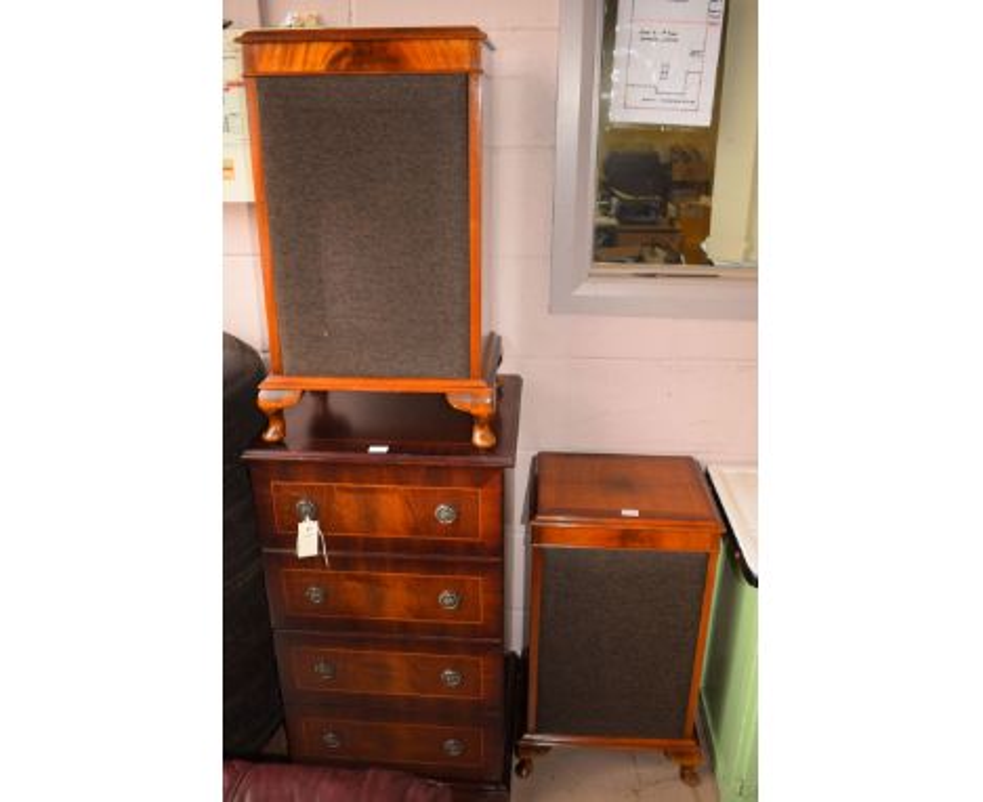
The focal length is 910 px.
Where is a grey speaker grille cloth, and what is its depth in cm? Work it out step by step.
Location: (368, 223)
Edges: (356, 76), (381, 374)
Apparent span = √((381 − 356)² + (374 − 76)²) = 299 px
Real span ≈ 51.3 cm
Distance = focal length × real span ÷ apparent span = 910 × 51.3 ÷ 299 = 156.1 cm
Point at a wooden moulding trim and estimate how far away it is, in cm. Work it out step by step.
Location: (475, 221)
Edges: (473, 74), (475, 376)
Apparent span = √((475 − 473)² + (376 − 74)²) = 302 px
Real span ≈ 51.1 cm
Distance = focal length × real span ÷ apparent span = 910 × 51.1 ÷ 302 = 154.0 cm
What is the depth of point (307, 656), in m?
1.858
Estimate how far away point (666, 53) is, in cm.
190.4
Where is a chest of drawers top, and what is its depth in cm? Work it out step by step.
Location: (391, 431)
Edges: (246, 450), (517, 427)
Apparent span = √((517 − 246)² + (450 − 427)²) = 272 px
Real span ≈ 53.2 cm
Distance = focal length × real span ÷ apparent span = 910 × 53.2 ÷ 272 = 178.0 cm
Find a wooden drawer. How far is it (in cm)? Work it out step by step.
Location: (383, 507)
Edges: (257, 498), (500, 515)
Apparent span = √((500 − 257)² + (515 − 498)²) = 244 px
Real span ≈ 46.3 cm
Distance = focal length × real span ÷ apparent span = 910 × 46.3 ÷ 244 = 172.7 cm
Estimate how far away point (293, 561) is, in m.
1.787
